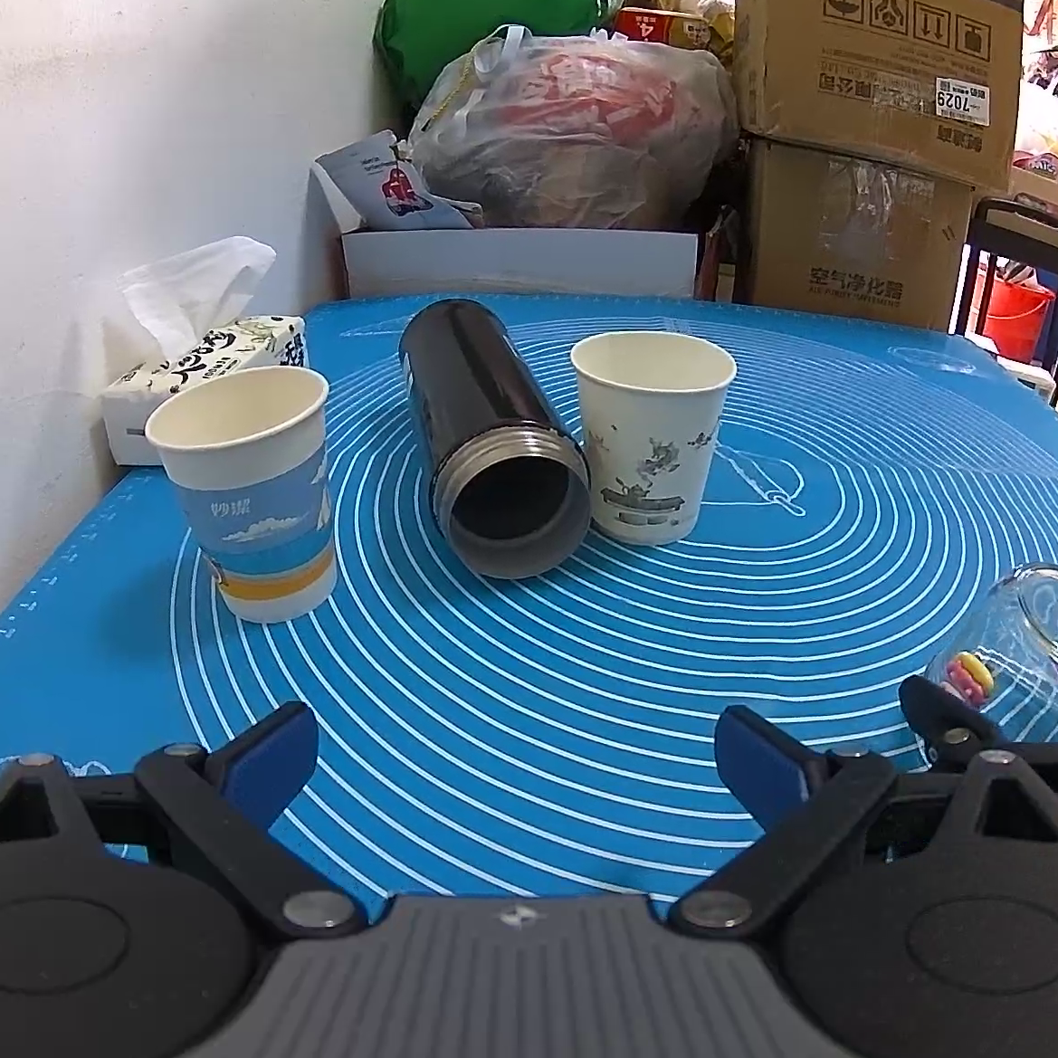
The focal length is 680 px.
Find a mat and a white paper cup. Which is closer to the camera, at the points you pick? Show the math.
Mat: pixel (518, 684), depth ≈ 23.8 cm
White paper cup: pixel (650, 436), depth ≈ 26.5 cm
Compare the depths: 23.8 < 26.5
Closer: mat
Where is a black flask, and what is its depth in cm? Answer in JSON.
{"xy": [485, 439], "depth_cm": 25.4}
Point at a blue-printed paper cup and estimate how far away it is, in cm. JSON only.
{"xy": [255, 495], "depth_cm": 22.5}
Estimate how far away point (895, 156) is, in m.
0.488
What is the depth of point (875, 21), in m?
0.406
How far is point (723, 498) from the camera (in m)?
0.335
